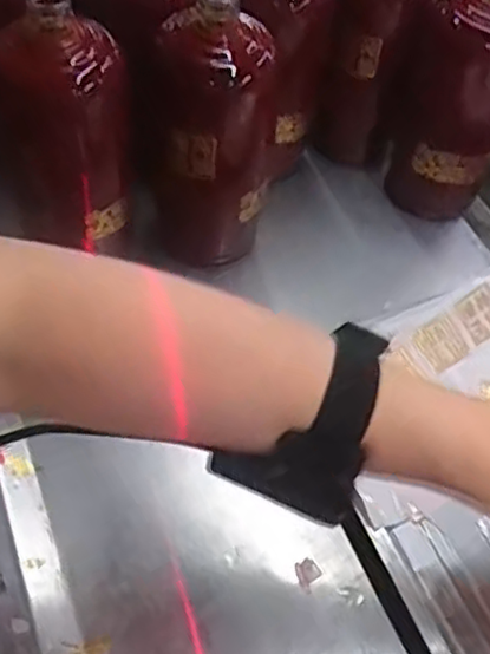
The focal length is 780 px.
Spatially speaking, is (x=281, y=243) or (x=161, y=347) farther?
(x=281, y=243)

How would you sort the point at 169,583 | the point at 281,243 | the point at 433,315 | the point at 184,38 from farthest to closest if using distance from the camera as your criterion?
the point at 281,243 > the point at 433,315 > the point at 184,38 > the point at 169,583

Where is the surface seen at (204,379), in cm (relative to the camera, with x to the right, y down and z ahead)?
(-1.5, 2.0, 29.2)

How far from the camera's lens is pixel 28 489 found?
0.456m

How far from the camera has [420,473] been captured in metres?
0.320

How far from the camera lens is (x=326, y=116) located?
2.133 feet

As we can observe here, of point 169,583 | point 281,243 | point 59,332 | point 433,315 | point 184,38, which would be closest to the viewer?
point 59,332

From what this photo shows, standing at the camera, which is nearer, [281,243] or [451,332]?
[451,332]

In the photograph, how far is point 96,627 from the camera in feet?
1.348

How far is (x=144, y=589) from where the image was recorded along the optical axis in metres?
0.424

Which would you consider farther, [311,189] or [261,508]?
[311,189]

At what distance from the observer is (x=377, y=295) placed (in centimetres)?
60.6

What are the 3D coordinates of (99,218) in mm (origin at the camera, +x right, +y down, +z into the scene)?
(-94, -70, 508)

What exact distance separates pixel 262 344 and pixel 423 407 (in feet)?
0.240

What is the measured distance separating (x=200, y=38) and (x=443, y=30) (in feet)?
0.680

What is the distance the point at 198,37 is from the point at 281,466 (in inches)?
10.17

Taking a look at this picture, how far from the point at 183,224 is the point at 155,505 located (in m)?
0.219

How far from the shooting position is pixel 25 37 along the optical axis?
454 mm

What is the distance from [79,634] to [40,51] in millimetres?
316

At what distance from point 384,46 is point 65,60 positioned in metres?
0.273

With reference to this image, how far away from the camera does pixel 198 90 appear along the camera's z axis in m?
0.482

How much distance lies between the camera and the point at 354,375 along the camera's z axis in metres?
0.346

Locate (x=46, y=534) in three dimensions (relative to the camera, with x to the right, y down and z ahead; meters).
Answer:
(-0.111, 0.116, 0.441)
